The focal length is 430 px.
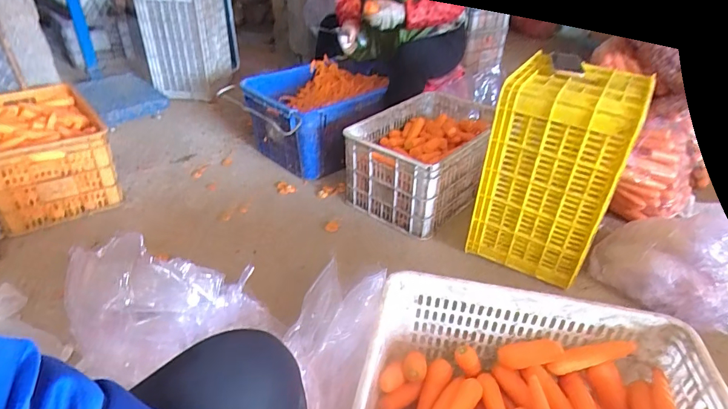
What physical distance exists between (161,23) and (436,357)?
2.225 m

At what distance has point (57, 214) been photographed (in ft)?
4.421

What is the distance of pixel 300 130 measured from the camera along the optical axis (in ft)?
4.543

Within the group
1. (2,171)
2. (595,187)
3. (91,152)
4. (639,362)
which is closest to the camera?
(639,362)

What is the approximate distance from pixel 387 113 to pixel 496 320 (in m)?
0.852

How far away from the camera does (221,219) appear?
1390mm

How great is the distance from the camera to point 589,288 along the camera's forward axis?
1.190 meters

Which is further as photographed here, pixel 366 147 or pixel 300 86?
pixel 300 86

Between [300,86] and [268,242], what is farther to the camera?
[300,86]

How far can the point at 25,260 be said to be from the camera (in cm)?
123.9

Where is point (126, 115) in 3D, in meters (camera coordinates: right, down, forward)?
(-1.078, -0.402, 1.960)

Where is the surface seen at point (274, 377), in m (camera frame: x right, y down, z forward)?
(-0.093, 0.180, 0.448)

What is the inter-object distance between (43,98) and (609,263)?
1989 millimetres

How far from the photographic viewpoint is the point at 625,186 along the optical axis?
1.334 m

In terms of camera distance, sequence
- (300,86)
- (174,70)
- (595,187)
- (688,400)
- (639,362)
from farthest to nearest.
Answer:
(174,70) → (300,86) → (595,187) → (639,362) → (688,400)

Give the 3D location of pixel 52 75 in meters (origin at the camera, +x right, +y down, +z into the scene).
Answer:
(-1.338, -0.556, 1.858)

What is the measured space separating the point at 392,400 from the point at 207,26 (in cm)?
186.7

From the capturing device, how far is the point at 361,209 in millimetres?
1417

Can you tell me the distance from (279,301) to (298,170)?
51.9cm

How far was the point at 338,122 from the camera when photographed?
1367 millimetres

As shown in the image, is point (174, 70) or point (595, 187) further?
point (174, 70)

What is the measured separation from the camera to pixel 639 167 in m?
1.303

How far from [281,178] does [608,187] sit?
1.031 m
